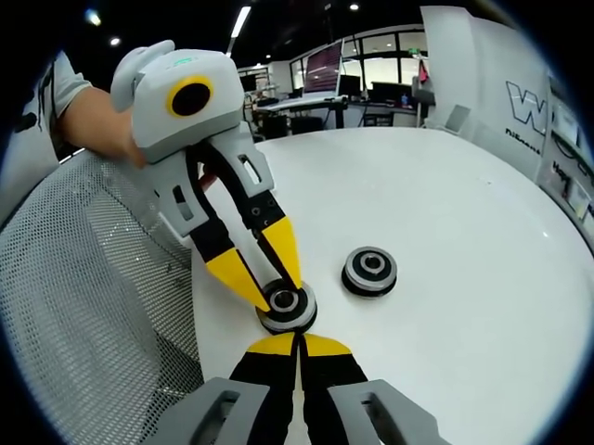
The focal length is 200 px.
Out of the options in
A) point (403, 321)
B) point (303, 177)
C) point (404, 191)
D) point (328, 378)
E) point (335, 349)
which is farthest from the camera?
point (303, 177)

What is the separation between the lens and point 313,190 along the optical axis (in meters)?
0.273

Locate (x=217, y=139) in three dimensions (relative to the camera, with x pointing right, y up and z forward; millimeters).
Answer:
(-53, 63, 109)

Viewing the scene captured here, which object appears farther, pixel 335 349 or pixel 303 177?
pixel 303 177

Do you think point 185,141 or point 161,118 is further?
point 185,141

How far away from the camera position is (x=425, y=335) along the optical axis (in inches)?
4.34

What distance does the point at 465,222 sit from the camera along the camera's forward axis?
7.76 inches

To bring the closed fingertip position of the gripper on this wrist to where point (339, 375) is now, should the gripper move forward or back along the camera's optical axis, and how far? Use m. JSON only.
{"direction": "back", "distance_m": 0.062}

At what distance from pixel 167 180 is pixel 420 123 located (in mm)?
2656

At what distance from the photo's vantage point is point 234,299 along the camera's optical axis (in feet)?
0.496

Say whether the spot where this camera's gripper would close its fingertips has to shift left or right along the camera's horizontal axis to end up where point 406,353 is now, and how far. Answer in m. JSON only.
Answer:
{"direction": "right", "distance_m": 0.070}

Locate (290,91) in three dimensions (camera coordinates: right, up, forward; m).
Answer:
(-0.254, 3.988, 4.364)

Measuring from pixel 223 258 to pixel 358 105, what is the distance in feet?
7.105

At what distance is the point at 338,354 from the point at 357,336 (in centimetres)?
4.7

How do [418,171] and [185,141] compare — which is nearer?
[185,141]

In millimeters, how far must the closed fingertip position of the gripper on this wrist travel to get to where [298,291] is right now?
24

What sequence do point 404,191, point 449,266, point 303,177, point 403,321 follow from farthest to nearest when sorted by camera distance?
point 303,177 → point 404,191 → point 449,266 → point 403,321

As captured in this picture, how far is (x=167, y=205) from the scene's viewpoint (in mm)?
99

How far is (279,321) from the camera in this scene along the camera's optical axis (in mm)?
118

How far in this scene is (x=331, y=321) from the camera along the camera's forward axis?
132 millimetres

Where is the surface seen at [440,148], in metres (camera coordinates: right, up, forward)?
(0.446, 0.275, 0.459)

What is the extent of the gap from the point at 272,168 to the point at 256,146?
20.0cm

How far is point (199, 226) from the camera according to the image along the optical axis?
0.353 feet

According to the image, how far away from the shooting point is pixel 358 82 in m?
2.008

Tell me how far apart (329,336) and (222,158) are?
0.463 ft

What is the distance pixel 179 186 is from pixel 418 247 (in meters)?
0.215

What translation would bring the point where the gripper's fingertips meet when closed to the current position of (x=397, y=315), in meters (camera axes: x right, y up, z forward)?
(0.071, 0.001, 0.002)
